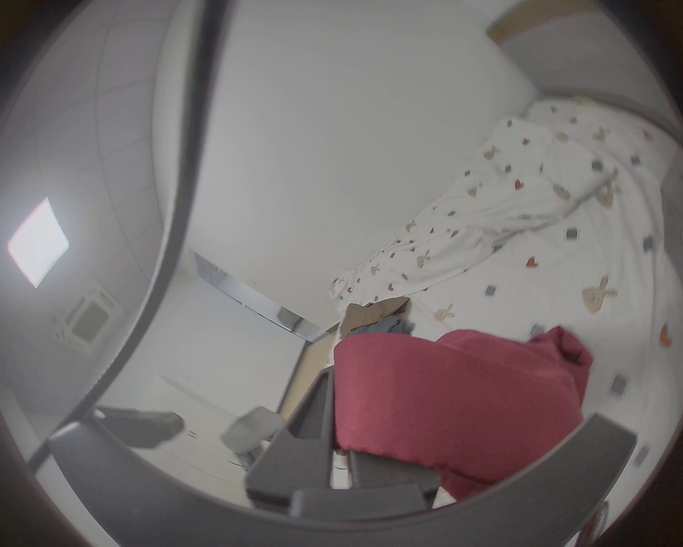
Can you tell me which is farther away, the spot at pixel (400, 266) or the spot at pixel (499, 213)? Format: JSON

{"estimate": "spot at pixel (400, 266)"}

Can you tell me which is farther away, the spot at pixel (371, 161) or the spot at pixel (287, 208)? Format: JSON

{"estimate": "spot at pixel (287, 208)"}

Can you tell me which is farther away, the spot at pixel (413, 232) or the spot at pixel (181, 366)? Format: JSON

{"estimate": "spot at pixel (181, 366)"}

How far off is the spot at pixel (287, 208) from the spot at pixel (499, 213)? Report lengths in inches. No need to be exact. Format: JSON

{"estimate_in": 50}

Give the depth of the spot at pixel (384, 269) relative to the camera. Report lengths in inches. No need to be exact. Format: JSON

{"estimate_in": 42}

